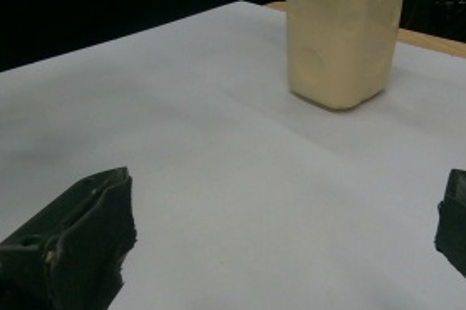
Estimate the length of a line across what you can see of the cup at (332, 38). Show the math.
Physical size ≈ 9.6 cm
Opposite edges: (287, 38), (396, 38)
Apparent size = 396 - 287 = 109 px
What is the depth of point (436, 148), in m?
0.289
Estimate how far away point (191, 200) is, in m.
0.266
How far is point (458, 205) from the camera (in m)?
0.083
